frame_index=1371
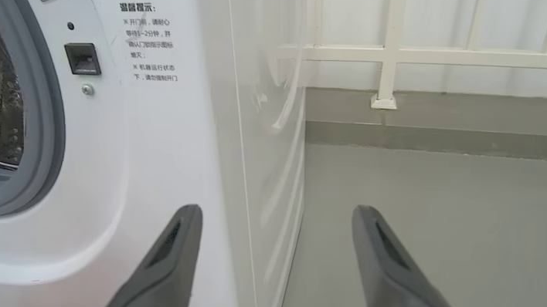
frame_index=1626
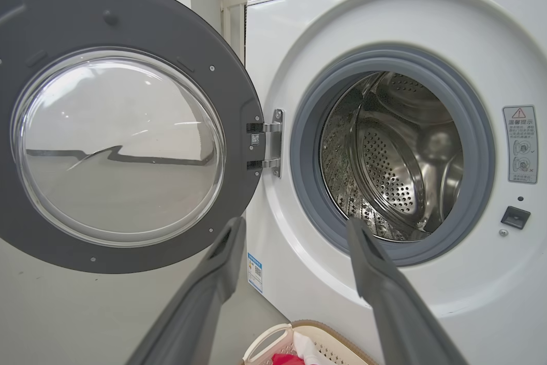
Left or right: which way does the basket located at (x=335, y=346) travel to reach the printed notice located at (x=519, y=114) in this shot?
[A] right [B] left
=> [A]
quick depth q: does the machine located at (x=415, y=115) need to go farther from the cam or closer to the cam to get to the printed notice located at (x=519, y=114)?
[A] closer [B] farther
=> [A]
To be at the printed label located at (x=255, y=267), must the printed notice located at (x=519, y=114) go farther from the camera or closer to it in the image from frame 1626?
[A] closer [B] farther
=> [B]
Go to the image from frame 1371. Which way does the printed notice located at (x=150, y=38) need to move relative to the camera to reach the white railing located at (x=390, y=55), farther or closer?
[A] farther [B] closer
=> [A]
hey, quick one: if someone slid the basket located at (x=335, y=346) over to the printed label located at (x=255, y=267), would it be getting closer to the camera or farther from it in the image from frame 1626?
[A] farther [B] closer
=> [A]
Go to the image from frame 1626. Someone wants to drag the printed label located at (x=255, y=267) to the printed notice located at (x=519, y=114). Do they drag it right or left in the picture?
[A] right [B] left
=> [A]
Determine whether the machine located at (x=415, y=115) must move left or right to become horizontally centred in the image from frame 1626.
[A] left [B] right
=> [A]
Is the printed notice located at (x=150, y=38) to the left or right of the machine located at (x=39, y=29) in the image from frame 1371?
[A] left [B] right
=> [B]
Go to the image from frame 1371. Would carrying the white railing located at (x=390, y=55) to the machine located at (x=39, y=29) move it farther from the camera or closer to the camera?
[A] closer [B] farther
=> [A]
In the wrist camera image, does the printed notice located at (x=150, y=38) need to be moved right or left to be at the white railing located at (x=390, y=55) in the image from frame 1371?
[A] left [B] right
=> [B]
